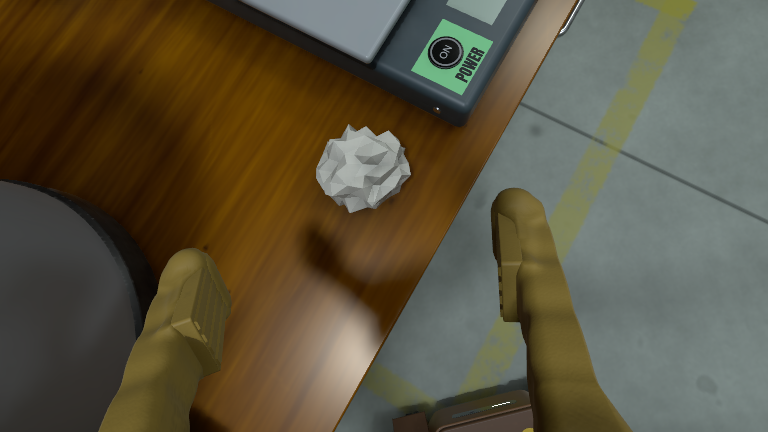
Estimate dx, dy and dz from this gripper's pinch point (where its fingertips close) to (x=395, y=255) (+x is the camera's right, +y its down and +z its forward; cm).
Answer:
(1.8, 1.3, 9.9)

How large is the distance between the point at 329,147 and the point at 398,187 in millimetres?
52

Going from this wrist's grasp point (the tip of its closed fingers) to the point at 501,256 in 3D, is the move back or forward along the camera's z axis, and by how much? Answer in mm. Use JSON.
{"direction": "back", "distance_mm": 38}

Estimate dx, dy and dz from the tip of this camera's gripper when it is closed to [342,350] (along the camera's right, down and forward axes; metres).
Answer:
(-0.015, 0.073, 0.092)

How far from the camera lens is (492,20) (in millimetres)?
220

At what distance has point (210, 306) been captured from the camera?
115 mm

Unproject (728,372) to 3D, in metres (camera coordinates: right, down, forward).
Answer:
(0.927, 0.421, 0.959)

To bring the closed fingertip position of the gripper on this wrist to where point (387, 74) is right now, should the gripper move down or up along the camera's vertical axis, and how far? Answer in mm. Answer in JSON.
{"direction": "up", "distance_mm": 101}

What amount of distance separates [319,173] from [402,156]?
0.176 feet

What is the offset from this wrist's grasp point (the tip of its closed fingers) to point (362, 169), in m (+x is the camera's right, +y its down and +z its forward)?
(-0.002, -0.040, 0.072)

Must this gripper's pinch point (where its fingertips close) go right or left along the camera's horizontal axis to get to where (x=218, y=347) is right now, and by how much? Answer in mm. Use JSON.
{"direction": "left", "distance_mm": 40}

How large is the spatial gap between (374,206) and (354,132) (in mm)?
48

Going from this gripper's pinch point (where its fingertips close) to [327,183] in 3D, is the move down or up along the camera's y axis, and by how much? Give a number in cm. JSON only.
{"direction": "up", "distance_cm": 3.2}

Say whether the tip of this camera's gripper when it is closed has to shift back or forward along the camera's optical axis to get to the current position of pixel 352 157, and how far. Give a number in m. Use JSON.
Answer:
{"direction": "forward", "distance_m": 0.070}

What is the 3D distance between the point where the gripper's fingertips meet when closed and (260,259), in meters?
0.129

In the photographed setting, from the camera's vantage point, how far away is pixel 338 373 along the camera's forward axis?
22.4 centimetres

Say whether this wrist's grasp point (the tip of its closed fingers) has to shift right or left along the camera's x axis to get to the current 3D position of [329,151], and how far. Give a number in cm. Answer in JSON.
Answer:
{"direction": "left", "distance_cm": 2.1}

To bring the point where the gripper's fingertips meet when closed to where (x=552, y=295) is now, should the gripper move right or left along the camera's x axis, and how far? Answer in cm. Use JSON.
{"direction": "right", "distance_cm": 5.0}

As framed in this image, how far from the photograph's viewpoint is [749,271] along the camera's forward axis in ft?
3.275

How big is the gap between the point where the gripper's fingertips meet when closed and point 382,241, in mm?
102
